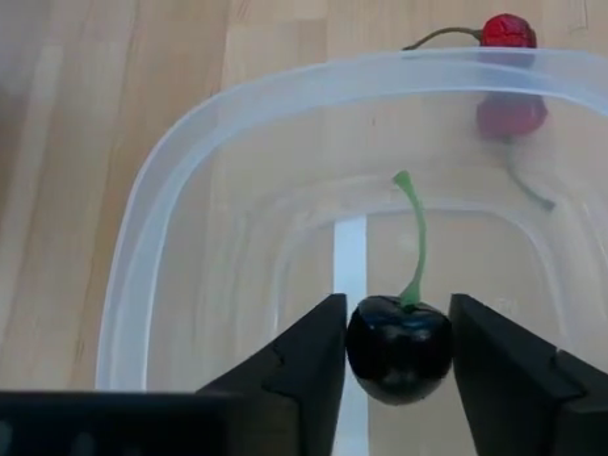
**Question:** If y counts upward from the bottom of the image, does min(y of the dark cherry seen at [398, 348], y of the red cherry seen at [507, 30]) equal the y of the dark cherry seen at [398, 348]?
A: no
B: yes
**Answer:** B: yes

**Question:** Turn this picture through a half turn: is the red cherry seen at [507, 30] then on the right or left of it?
A: right
B: left
**Answer:** B: left

**Question:** Scanning the photo from the right edge inward, does the dark cherry seen at [398, 348] show up later than the red cherry seen at [507, 30]?
A: no
B: yes
**Answer:** B: yes

**Question:** Is it true that the dark cherry seen at [398, 348] is anywhere but the right half of the image?
A: no
B: yes
**Answer:** A: no

